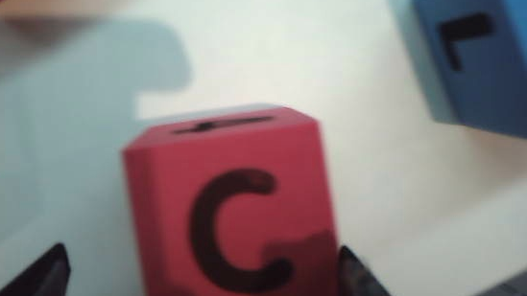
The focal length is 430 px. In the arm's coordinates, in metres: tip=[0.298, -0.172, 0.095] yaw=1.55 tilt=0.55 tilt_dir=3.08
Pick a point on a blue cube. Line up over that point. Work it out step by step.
Blue cube: at (481, 19)
Spot straight below the gripper: (204, 241)
Gap right in the image ≈ 0.076 m
Gap up in the image ≈ 0.061 m
Image right, in the arm's axes = (cos(yaw), sin(yaw)) = (cos(1.55), sin(1.55)) = (0.021, 1.000)
Image up, in the arm's axes = (-sin(yaw), cos(yaw)) = (-1.000, 0.021)
Move = gap right × image right + gap up × image up = 0.076 × (0.021, 1.000) + 0.061 × (-1.000, 0.021) = (-0.059, 0.077) m
Target = tip + move = (0.298, -0.172) + (-0.059, 0.077) = (0.239, -0.095) m
Length of the move = √((-0.059)² + 0.077²) = 0.097 m
Already lined up (within 0.02 m)? 0.097 ≥ 0.02, so no
